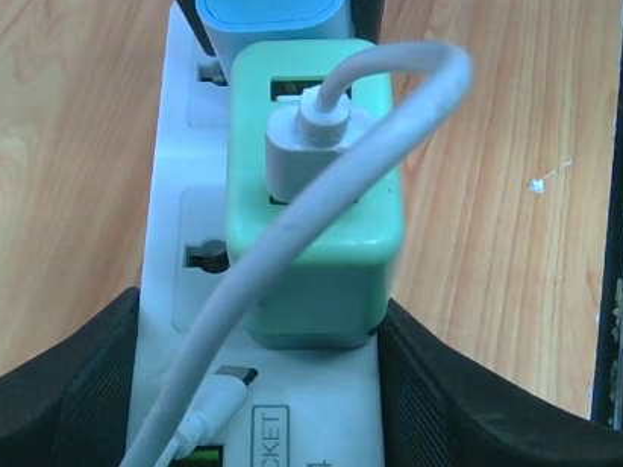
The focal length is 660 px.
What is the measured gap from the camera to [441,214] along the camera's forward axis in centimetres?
17.8

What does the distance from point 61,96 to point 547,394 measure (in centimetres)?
15.8

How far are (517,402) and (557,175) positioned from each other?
0.11 meters

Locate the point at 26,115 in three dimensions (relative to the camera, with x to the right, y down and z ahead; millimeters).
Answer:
(-86, -35, 190)

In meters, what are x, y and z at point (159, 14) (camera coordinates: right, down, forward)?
(-0.050, -0.071, 0.209)

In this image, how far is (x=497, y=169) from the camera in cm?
18.4

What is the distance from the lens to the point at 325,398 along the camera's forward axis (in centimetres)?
12.2

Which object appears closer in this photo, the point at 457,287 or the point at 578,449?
the point at 578,449

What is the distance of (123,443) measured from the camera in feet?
0.38

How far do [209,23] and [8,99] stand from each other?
0.11m

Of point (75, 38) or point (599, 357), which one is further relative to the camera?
point (75, 38)

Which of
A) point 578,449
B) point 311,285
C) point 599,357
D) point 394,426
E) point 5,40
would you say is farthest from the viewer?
point 5,40

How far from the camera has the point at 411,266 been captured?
0.17 metres

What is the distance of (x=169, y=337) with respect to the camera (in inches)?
5.09

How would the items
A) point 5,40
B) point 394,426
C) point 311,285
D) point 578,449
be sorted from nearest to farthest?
1. point 578,449
2. point 311,285
3. point 394,426
4. point 5,40

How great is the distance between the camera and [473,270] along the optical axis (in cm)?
17.1

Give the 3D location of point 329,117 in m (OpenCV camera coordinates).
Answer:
(0.002, -0.014, 0.077)

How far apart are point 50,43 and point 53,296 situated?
0.09 m

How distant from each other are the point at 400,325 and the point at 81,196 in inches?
3.98

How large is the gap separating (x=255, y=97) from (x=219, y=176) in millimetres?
48

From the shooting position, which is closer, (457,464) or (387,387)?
(457,464)

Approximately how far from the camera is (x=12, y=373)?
94 millimetres

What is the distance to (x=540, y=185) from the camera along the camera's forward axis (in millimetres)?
182
